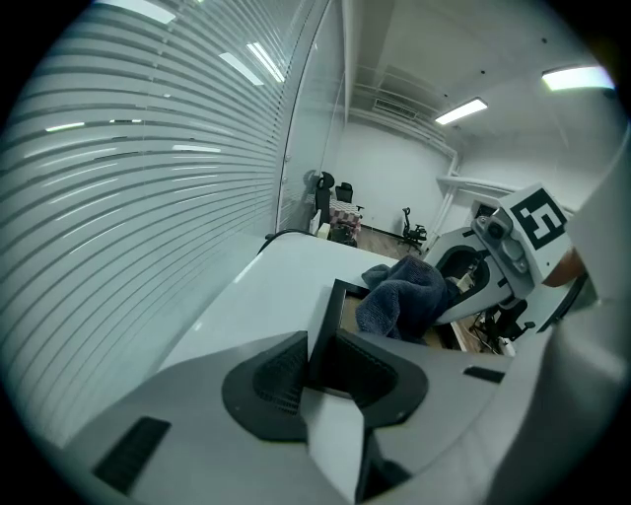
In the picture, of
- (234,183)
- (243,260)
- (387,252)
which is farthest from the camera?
(387,252)

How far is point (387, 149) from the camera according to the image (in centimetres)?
281.3

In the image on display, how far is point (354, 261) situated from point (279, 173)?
1.825ft

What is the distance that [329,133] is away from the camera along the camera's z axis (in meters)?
1.397

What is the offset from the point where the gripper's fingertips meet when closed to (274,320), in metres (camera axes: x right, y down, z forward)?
(-0.049, 0.009, 0.020)

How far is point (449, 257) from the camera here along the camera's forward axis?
0.458 ft

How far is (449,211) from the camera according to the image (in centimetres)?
283.0

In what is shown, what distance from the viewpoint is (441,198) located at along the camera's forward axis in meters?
2.969

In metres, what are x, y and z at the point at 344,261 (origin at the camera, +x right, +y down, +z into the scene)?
(0.044, 0.013, 0.244)

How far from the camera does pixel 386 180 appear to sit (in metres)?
3.107

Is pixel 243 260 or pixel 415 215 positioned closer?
pixel 243 260

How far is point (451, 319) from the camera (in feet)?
0.370

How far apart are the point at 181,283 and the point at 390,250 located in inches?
132.36

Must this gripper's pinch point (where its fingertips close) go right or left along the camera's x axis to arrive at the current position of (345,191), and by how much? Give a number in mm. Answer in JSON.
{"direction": "right", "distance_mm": 632}

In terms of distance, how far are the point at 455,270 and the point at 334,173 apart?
12.076ft

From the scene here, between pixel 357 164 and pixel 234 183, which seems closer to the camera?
pixel 234 183

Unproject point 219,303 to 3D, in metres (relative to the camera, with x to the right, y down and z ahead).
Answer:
(-0.098, 0.049, 0.129)

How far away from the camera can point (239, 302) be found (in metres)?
0.136

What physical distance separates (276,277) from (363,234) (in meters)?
3.491

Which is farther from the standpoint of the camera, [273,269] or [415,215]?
[415,215]

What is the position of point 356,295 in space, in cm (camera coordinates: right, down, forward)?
(4.4, 4.7, 16.2)

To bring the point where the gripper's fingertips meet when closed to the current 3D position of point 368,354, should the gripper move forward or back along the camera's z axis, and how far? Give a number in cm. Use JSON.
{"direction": "back", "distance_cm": 4.4}

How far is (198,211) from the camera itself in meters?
0.277

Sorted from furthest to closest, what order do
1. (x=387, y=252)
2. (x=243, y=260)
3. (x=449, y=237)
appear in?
(x=387, y=252) > (x=243, y=260) > (x=449, y=237)

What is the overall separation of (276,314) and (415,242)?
13.382 ft

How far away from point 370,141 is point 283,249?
151.22 inches

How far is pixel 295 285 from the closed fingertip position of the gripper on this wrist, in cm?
7.6
